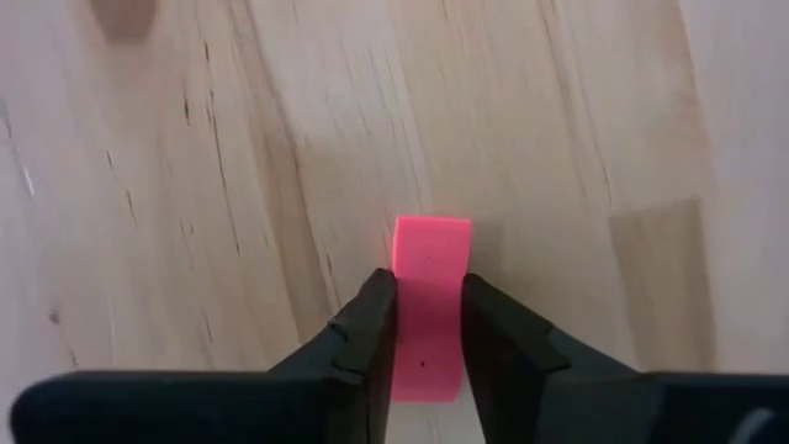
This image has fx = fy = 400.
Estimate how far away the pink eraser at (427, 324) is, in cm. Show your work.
Physical size ≈ 4.4 cm
Edges: (424, 403), (432, 218)
Apparent size = sqrt((432 - 424)^2 + (403 - 218)^2) = 185 px
Distance from the camera = focal length * physical size / apparent size = 400 * 4.4 / 185 = 9.5 cm
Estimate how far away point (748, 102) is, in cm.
12.5
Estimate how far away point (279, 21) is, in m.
0.106
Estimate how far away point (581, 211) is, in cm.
11.8
